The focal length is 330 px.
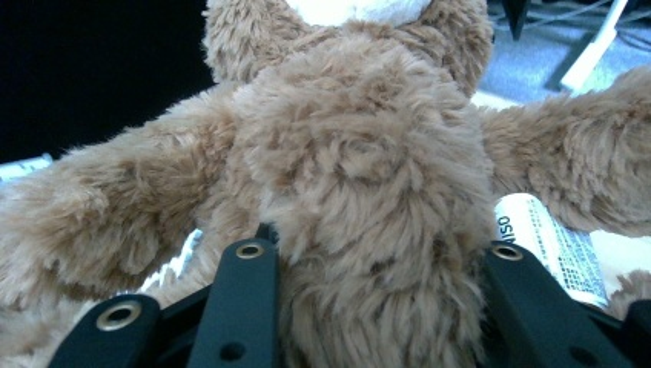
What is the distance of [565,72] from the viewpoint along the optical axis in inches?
56.41

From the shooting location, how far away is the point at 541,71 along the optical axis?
1.47 m

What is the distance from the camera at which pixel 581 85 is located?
1336mm

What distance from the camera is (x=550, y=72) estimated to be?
4.750ft

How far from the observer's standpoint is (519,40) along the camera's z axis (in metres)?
1.64

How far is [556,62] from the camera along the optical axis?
149.3 cm
